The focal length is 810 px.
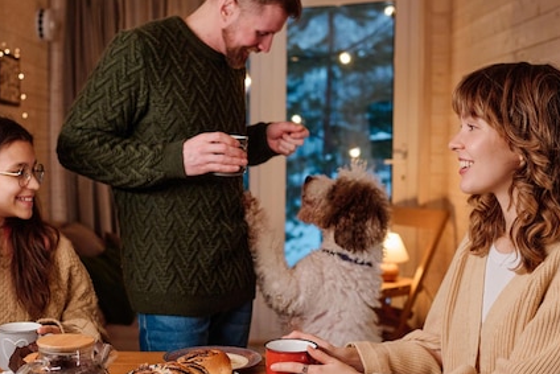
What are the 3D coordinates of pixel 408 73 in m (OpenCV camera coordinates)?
(0.81, -0.72, 5.20)

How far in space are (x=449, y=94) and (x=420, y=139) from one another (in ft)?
1.10

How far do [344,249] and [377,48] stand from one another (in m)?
2.70

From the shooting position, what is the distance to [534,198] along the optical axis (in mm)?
1575

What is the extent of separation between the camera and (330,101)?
5368 millimetres

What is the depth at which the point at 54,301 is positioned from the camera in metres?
2.08

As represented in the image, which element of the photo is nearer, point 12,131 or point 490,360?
point 490,360

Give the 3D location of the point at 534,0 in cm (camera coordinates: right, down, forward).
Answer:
(110, -80, 358)

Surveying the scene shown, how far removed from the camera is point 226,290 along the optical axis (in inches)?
86.9

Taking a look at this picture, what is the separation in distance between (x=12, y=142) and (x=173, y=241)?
1.65ft

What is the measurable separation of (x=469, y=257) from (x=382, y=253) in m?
1.18

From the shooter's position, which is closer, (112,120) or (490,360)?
(490,360)

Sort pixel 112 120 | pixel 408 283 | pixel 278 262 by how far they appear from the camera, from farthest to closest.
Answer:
pixel 408 283 > pixel 278 262 > pixel 112 120

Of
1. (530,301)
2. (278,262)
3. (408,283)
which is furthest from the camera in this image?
(408,283)

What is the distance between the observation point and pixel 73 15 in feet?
17.5

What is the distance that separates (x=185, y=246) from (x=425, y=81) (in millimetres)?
3336

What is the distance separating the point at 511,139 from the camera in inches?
62.6

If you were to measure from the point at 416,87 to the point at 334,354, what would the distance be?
12.1 ft

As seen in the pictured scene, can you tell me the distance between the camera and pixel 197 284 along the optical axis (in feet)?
7.05

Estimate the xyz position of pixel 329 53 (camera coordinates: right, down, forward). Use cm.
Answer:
(32, -87, 535)

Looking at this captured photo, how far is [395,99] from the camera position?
17.2ft

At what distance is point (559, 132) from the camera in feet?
5.16

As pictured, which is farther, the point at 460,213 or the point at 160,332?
the point at 460,213
